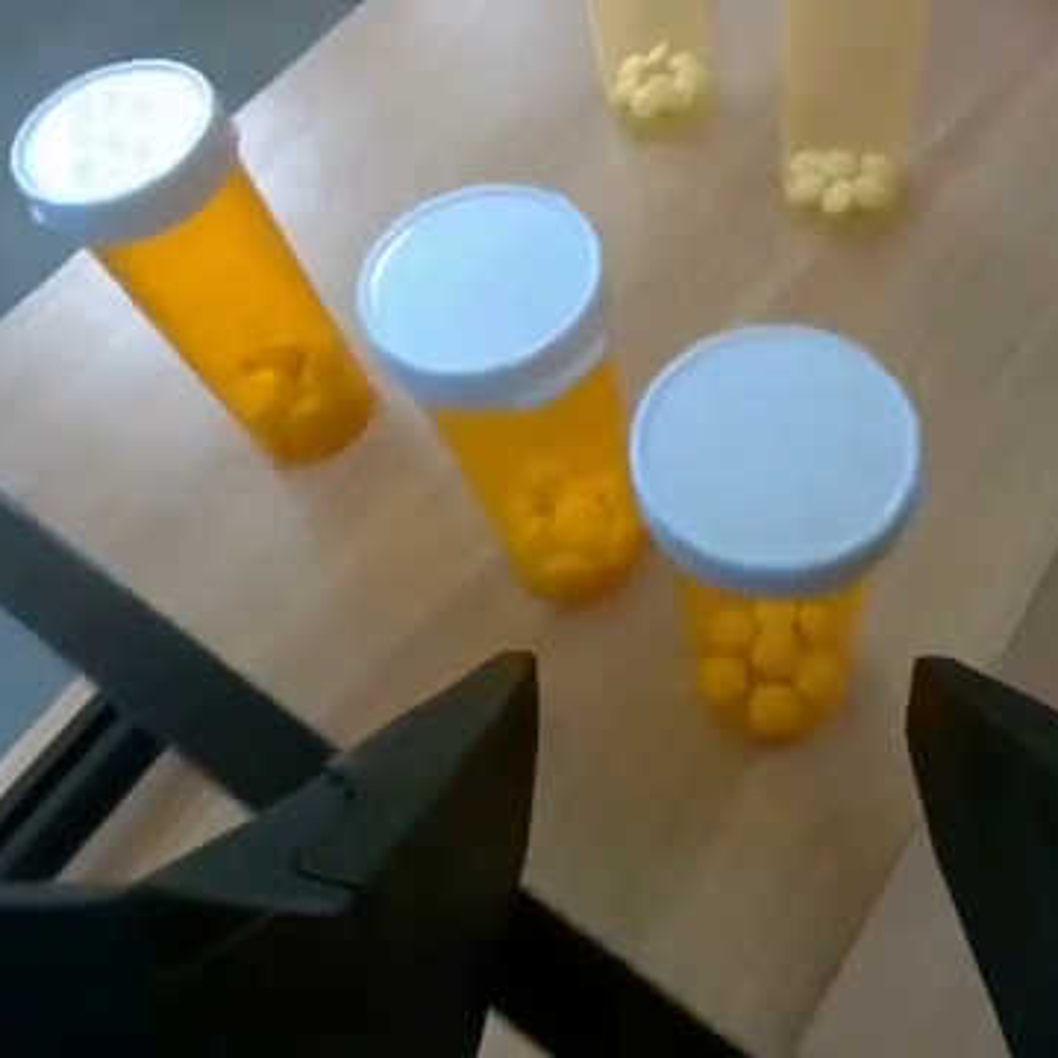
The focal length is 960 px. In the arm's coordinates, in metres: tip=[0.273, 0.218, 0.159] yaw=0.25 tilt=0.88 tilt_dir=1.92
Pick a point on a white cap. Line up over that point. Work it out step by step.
White cap: pixel (483, 310)
Where the gripper would land: (752, 768)
Error right in the image ≈ -0.023 m
Error up in the image ≈ 0.031 m
Image right, in the arm's axes = (cos(yaw), sin(yaw)) = (cos(0.25), sin(0.25)) = (0.969, 0.247)
Image up, in the arm's axes = (-sin(yaw), cos(yaw)) = (-0.247, 0.969)
Move = error right · image right + error up · image up = -0.023 · (0.969, 0.247) + 0.031 · (-0.247, 0.969) = (-0.030, 0.024) m
Goal = tip + move = (0.273, 0.218) + (-0.030, 0.024) = (0.243, 0.242) m
Distance to move = √((-0.030)² + 0.024²) = 0.038 m
Lined up already (within 0.02 m)? 0.038 ≥ 0.02, so no
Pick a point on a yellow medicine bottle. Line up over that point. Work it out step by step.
Yellow medicine bottle: pixel (130, 174)
Where the gripper would land: (752, 768)
Error right in the image ≈ -0.069 m
Error up in the image ≈ 0.058 m
Image right, in the arm's axes = (cos(yaw), sin(yaw)) = (cos(0.25), sin(0.25)) = (0.969, 0.247)
Image up, in the arm's axes = (-sin(yaw), cos(yaw)) = (-0.247, 0.969)
Move = error right · image right + error up · image up = -0.069 · (0.969, 0.247) + 0.058 · (-0.247, 0.969) = (-0.081, 0.039) m
Goal = tip + move = (0.273, 0.218) + (-0.081, 0.039) = (0.192, 0.257) m
Distance to move = √((-0.081)² + 0.039²) = 0.090 m
Lined up already (within 0.02 m)? 0.090 ≥ 0.02, so no
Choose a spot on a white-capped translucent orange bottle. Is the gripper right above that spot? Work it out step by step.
White-capped translucent orange bottle: pixel (862, 116)
Where the gripper would land: (752, 768)
Error right in the image ≈ 0.025 m
Error up in the image ≈ 0.101 m
Image right, in the arm's axes = (cos(yaw), sin(yaw)) = (cos(0.25), sin(0.25)) = (0.969, 0.247)
Image up, in the arm's axes = (-sin(yaw), cos(yaw)) = (-0.247, 0.969)
Move = error right · image right + error up · image up = 0.025 · (0.969, 0.247) + 0.101 · (-0.247, 0.969) = (-0.001, 0.104) m
Goal = tip + move = (0.273, 0.218) + (-0.001, 0.104) = (0.272, 0.322) m
Distance to move = √((-0.001)² + 0.104²) = 0.104 m
Lined up (within 0.02 m)? 0.104 ≥ 0.02, so no
